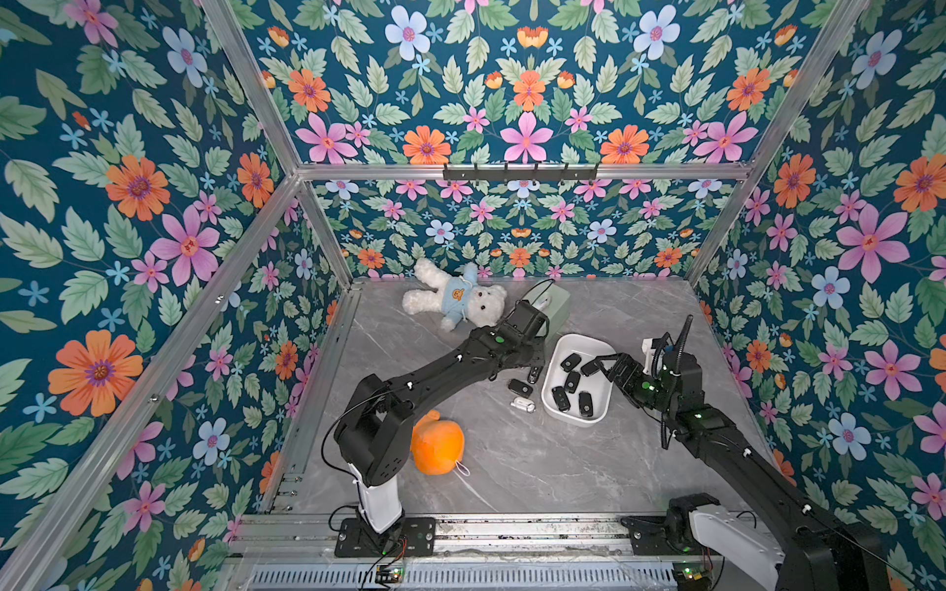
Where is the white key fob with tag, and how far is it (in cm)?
(520, 403), 93.7 cm
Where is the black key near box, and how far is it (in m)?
(561, 396), 0.941 m
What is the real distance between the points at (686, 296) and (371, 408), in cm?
105.0
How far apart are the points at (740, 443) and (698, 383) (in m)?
0.111
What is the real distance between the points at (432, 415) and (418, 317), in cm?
34.9
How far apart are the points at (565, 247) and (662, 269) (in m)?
0.359
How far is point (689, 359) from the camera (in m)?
0.652
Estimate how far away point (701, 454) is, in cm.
57.6
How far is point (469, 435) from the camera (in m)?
0.896
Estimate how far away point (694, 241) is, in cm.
114.4
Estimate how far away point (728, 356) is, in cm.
108.0
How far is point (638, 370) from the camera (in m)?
0.742
